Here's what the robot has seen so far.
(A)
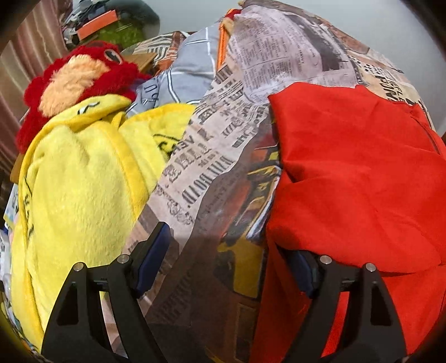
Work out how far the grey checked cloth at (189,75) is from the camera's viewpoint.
Looks like 22.3cm.

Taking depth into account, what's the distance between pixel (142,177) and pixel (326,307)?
About 15.6cm apart.

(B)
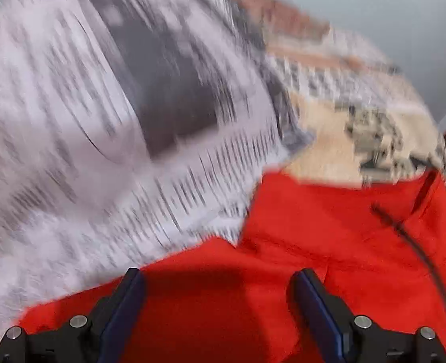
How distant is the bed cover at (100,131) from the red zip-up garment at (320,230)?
Estimated: 13.9cm.

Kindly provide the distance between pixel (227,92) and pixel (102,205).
They're about 11.3cm apart.

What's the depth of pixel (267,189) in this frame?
The camera is 16.2cm from pixel (267,189).

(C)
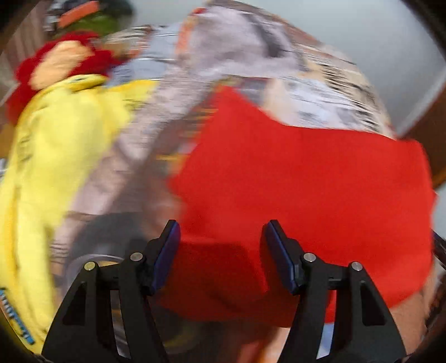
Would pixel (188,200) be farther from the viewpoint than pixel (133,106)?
No

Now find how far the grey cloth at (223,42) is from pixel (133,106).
approx 23.4cm

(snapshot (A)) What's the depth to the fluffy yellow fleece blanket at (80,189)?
The depth is 9.0cm.

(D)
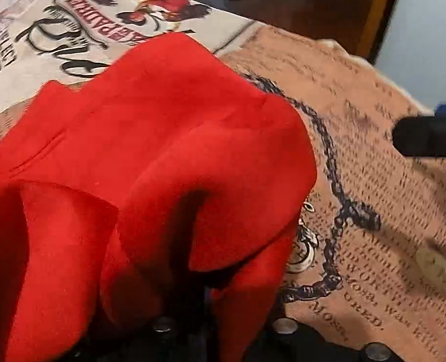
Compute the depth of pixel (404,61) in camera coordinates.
Around 92.9cm.

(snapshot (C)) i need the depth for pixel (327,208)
It's about 13.2cm away.

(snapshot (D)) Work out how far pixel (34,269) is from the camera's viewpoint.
It's about 7.8cm away.

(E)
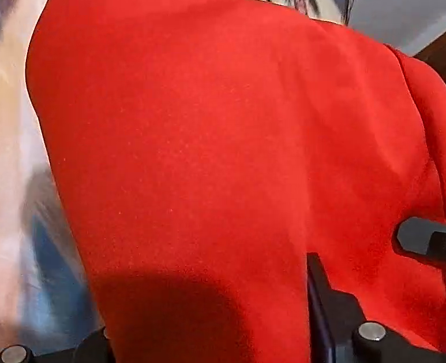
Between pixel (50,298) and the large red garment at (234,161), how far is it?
The distance is about 14.5cm.

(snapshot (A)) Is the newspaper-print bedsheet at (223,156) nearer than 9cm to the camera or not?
No

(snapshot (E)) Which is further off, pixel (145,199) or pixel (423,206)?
pixel (423,206)

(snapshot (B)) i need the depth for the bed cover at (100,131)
The depth is 12.0cm.

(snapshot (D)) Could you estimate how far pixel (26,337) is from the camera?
It's roughly 6.3cm from the lens.

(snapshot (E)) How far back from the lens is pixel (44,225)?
It's roughly 19.1cm from the lens.

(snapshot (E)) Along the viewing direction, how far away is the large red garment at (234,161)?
That's 9.3cm.

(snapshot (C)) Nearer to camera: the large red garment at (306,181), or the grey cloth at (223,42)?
The large red garment is closer.

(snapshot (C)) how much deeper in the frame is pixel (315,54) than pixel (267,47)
By about 6.5cm.

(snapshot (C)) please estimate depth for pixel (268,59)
32.0cm, roughly.

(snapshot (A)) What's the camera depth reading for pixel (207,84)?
Maybe 22.6cm.

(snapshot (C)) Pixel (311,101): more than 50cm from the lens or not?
No

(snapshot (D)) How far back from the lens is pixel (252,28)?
Pixel (252,28) sits about 39.5cm away.

